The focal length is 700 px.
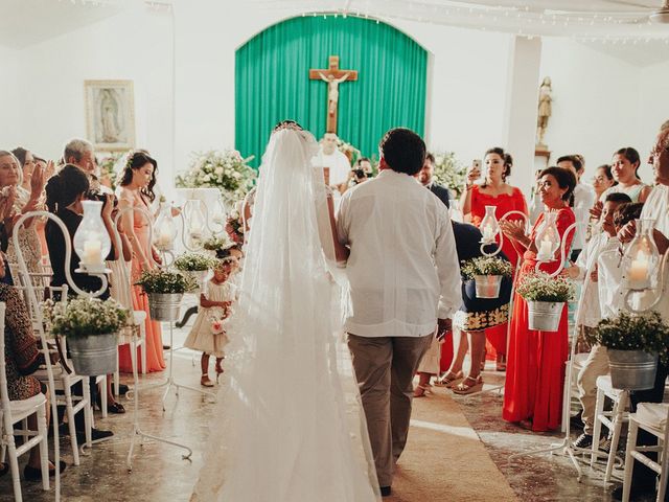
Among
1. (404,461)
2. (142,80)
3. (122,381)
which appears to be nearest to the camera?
(404,461)

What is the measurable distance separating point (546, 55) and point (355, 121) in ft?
11.1

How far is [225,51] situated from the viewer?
11.4 meters

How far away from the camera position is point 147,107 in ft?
27.9

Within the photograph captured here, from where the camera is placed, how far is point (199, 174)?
9.18m

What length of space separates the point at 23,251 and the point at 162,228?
3.55ft

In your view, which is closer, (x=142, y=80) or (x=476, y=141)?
(x=142, y=80)

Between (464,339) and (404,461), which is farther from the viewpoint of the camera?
(464,339)

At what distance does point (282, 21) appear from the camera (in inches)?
462

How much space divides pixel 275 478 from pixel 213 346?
7.79 feet

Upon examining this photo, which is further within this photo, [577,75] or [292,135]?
[577,75]

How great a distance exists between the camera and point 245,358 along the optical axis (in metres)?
3.24

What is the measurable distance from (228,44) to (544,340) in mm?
8490

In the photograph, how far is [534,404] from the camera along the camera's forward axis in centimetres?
473

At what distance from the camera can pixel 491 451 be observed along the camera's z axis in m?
4.34

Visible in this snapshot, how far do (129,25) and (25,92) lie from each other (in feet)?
5.49

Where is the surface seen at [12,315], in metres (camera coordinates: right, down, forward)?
(-1.46, 0.29, 3.16)

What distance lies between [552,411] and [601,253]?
1367 mm

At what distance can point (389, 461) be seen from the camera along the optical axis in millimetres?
3643

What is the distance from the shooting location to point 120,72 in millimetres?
9727

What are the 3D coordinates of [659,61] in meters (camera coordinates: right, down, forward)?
(5.14, -3.00, 11.02)

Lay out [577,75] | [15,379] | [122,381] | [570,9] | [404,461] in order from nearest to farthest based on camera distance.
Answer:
[15,379], [404,461], [122,381], [570,9], [577,75]

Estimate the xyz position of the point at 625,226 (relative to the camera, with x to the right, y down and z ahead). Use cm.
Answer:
(143, -12, 341)
